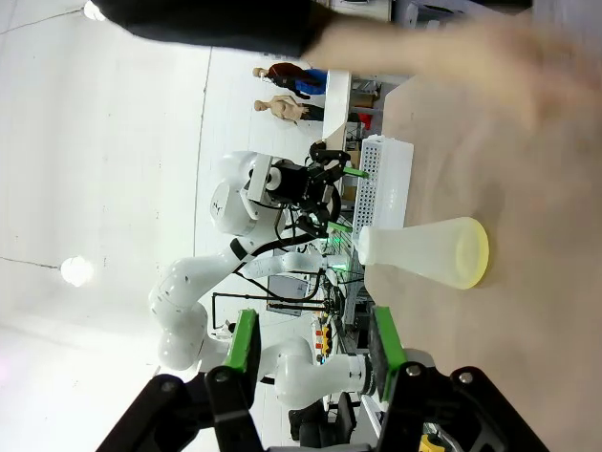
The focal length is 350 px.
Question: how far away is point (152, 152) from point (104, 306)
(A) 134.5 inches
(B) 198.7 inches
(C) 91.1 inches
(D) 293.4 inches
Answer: C

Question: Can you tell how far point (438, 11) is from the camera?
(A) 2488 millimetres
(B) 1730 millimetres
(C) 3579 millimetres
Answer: B

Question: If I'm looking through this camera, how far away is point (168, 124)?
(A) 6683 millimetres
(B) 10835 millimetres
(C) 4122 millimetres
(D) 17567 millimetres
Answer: C

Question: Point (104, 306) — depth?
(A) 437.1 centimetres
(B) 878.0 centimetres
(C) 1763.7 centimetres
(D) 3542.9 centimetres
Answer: A

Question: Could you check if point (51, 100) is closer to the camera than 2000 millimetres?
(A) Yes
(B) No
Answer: B

